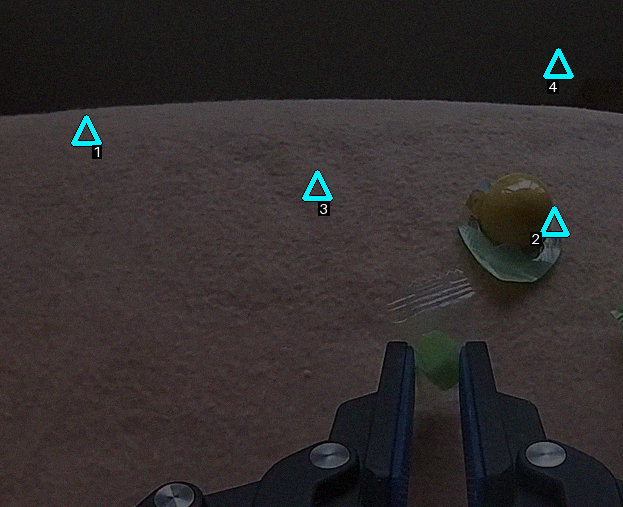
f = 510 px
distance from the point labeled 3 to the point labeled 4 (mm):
692
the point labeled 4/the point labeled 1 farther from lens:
point labeled 4
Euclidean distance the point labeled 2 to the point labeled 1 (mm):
188
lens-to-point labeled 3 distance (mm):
178
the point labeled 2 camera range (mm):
175
